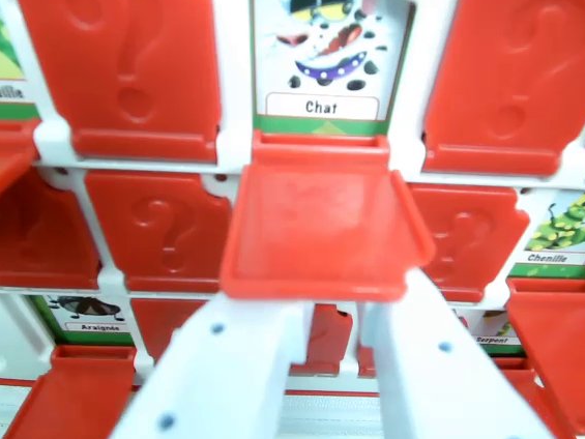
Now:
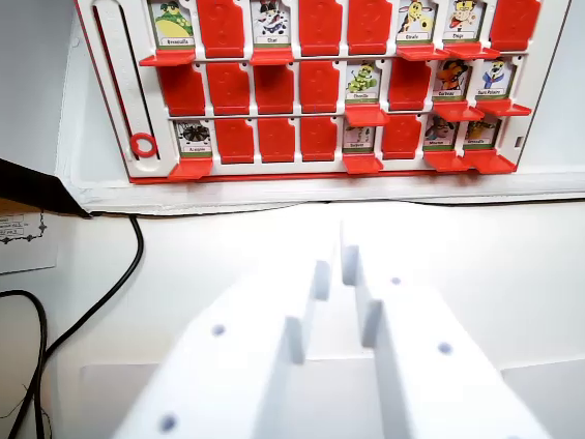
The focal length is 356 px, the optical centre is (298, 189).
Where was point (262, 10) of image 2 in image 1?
[298, 5]
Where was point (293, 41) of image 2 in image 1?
[400, 125]
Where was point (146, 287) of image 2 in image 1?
out of view
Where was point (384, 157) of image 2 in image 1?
hidden
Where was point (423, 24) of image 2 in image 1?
out of view
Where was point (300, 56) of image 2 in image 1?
[418, 174]
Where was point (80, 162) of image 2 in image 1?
out of view
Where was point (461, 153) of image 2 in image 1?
out of view
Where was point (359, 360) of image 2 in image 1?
out of view
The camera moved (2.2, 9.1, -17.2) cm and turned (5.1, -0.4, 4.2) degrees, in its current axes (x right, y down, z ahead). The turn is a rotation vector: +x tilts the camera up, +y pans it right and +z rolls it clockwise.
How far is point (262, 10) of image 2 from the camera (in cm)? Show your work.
Match in image 1: (298, 5)
Lens distortion: small
Corrected for the turn = (298, 5) rotated by (-5.1, 0.4, -4.2) degrees = (289, 44)
Shift in y = 44 − 10 = 34 px
Pixels from centre = 44 − 189 = -145 px
Depth = (focal length × move down − pixels from centre × move ahead) / shift = (356 × 9.1 − (-145) × (-17.2)) / 34 = (3239.6 − 2494) / 34 = 745.6 / 34 = 21.9 cm
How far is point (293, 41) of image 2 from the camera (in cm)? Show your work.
Match in image 1: (400, 125)
Lens distortion: small
Corrected for the turn = (400, 125) rotated by (-5.1, 0.4, -4.2) degrees = (398, 150)
Shift in y = 150 − 41 = 109 px
Pixels from centre = 150 − 189 = -39 px
Depth = (focal length × move down − pixels from centre × move ahead) / shift = (356 × 9.1 − (-39) × (-17.2)) / 109 = (3239.6 − 670.8) / 109 = 2568.8 / 109 = 23.6 cm
